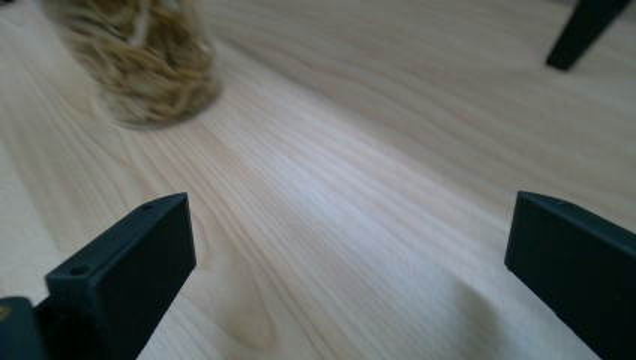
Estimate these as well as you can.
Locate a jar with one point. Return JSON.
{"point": [141, 63]}
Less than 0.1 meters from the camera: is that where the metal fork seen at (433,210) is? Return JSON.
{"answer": null}
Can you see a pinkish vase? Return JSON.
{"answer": false}
